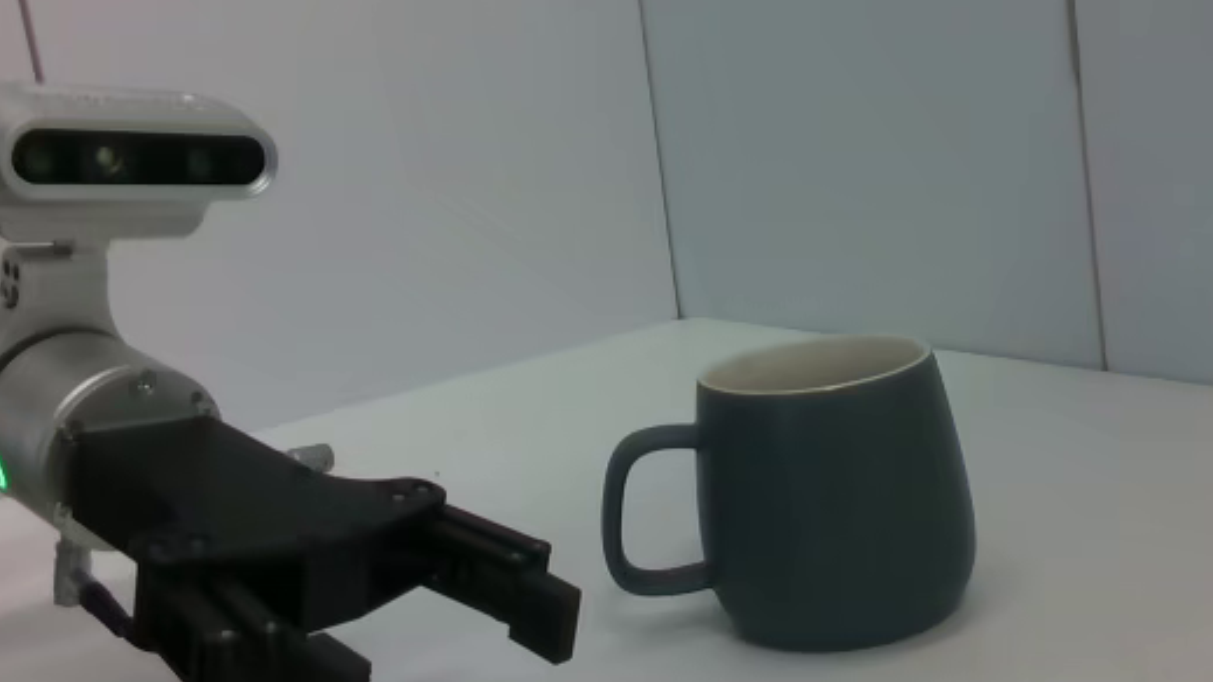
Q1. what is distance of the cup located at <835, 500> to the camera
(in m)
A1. 0.46 meters.

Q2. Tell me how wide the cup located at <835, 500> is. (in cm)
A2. 13 centimeters.

